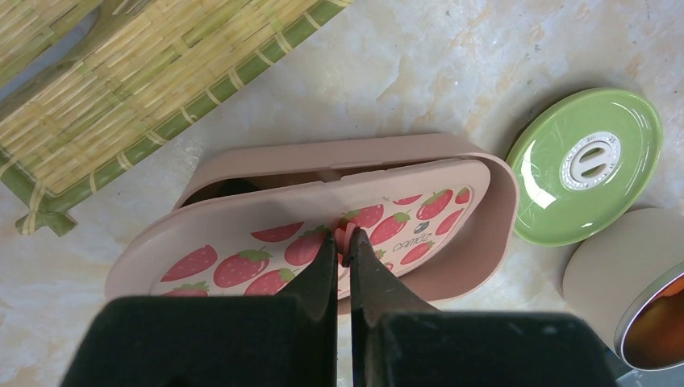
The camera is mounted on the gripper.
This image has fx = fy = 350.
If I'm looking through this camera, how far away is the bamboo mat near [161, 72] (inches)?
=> About 6.5 in
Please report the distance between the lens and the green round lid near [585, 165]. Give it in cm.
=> About 23.4 cm
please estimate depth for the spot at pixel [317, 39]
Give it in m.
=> About 0.180 m
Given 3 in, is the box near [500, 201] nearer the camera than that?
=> No
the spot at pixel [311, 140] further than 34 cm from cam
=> No
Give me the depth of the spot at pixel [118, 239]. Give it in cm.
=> About 20.9 cm
